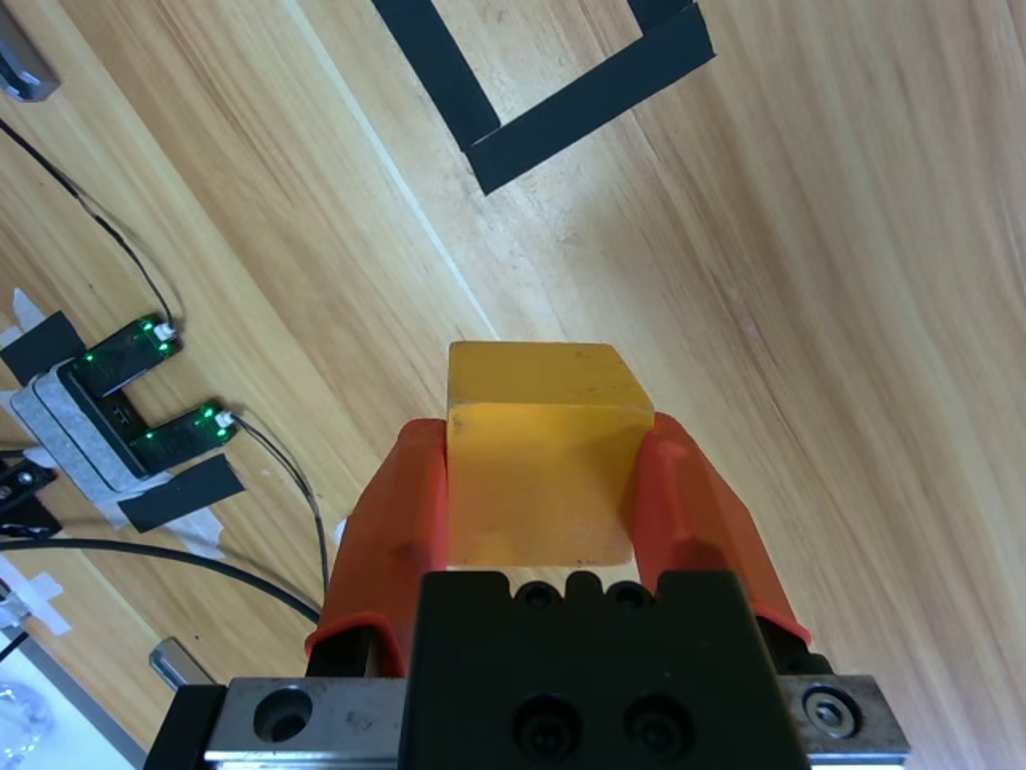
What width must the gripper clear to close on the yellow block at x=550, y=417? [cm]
3.9
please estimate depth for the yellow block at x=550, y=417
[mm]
125
